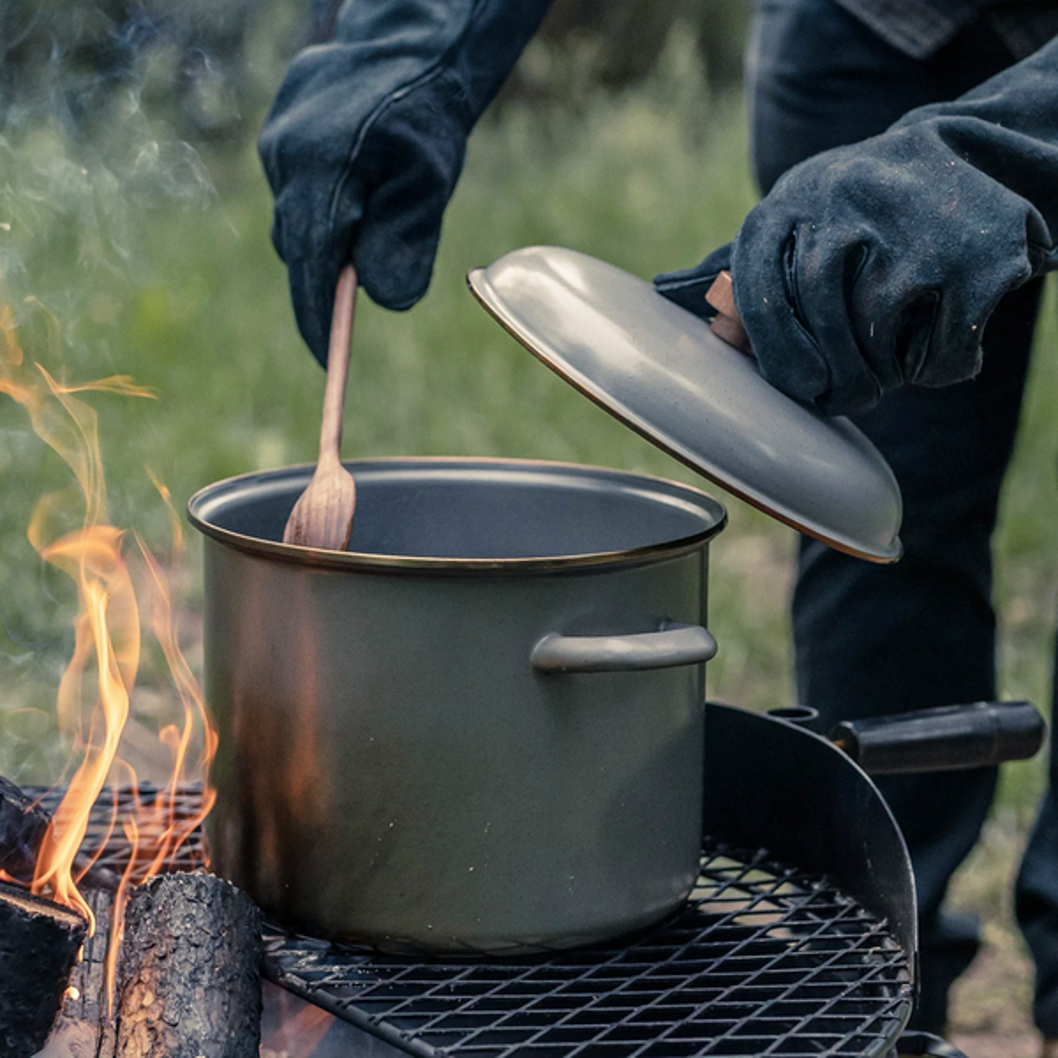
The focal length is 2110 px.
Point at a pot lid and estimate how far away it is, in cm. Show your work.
Position in the image: (693, 395)
Edges: (496, 261), (898, 536)
Size in the image = √((898 - 496)² + (536 - 261)²) = 487 px
Physical size ≈ 23.7 cm
Distance from the camera = focal length · physical size / size in the image = 2110 · 23.7 / 487 = 102.7 cm
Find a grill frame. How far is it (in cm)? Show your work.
Position in the image: (669, 953)
Edges: (111, 868), (908, 903)
Size in the image = √((908 - 111)² + (903 - 868)²) = 798 px
Physical size ≈ 40.5 cm
Distance from the camera = focal length · physical size / size in the image = 2110 · 40.5 / 798 = 107.1 cm
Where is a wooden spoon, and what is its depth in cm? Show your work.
Position in the image: (328, 476)
Edges: (318, 547), (350, 265)
Size in the image = √((350 - 318)² + (547 - 265)²) = 284 px
Physical size ≈ 15.0 cm
Distance from the camera = focal length · physical size / size in the image = 2110 · 15.0 / 284 = 111.4 cm
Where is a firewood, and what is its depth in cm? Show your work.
Position in the image: (189, 970)
Edges: (187, 1057), (193, 873)
Size in the image = √((193 - 187)² + (1057 - 873)²) = 184 px
Physical size ≈ 8.8 cm
Distance from the camera = focal length · physical size / size in the image = 2110 · 8.8 / 184 = 100.9 cm
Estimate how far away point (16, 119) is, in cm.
165.6
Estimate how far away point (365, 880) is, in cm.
103.7
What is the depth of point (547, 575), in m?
0.997
